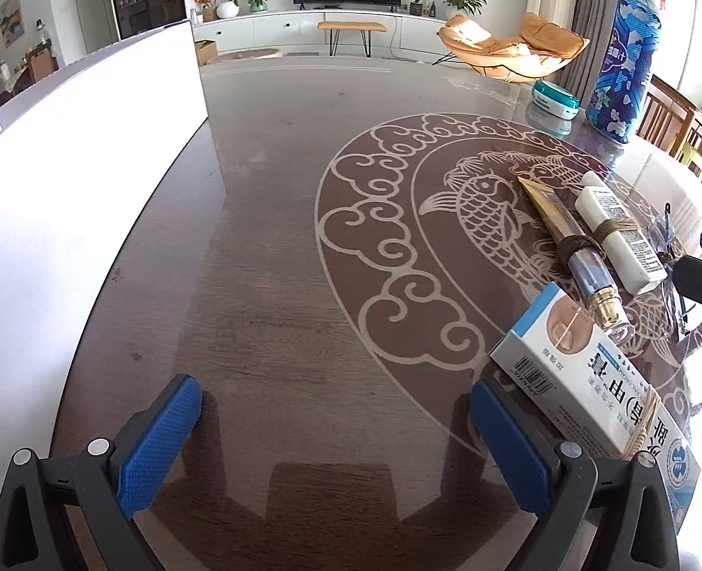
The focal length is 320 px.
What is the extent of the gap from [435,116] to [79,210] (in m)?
0.29

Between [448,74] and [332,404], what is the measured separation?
0.45 meters

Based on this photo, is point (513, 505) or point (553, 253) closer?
point (513, 505)

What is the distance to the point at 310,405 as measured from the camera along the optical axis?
0.11 meters

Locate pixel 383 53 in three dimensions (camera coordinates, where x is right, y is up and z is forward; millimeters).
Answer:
(289, 1867, 2093)

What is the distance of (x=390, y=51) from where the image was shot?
207.8 centimetres

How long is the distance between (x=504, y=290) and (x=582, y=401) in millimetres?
70

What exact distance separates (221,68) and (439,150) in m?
0.37

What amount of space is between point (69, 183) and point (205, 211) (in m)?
0.08

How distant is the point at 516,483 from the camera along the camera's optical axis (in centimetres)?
6.9

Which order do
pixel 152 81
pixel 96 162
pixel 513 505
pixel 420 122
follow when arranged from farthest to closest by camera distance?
pixel 420 122 > pixel 152 81 > pixel 96 162 > pixel 513 505

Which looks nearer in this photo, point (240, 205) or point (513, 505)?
point (513, 505)

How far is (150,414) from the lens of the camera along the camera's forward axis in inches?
2.97

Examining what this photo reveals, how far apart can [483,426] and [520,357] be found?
31mm

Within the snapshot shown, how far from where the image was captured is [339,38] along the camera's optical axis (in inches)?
77.40

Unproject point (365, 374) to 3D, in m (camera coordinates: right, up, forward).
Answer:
(0.006, -0.034, 0.120)

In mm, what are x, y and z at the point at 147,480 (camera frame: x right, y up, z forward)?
(-53, -51, 60)

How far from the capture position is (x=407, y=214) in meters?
0.17

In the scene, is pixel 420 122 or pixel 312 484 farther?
pixel 420 122

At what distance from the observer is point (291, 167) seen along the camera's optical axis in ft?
0.65

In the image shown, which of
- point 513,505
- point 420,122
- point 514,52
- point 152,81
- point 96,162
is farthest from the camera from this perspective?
point 514,52

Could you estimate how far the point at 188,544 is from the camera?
75mm

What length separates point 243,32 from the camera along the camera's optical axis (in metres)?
1.96
